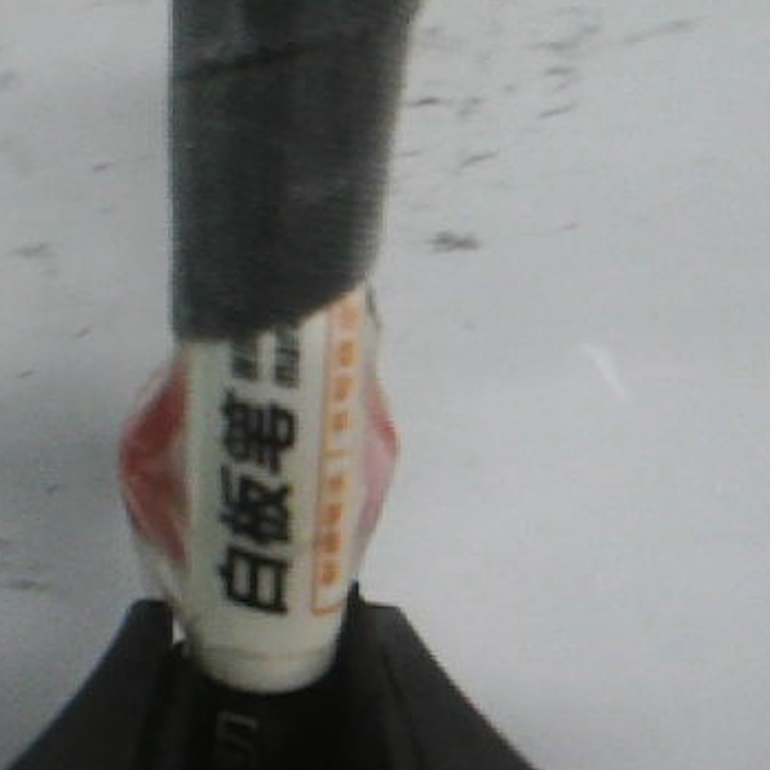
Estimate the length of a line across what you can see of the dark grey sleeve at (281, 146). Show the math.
Real size ≈ 1.6 cm
Endpoints: (171, 146), (388, 146)
Apparent size = 388 - 171 = 217 px
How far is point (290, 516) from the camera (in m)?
0.09
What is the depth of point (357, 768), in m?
0.10
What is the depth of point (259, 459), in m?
0.09
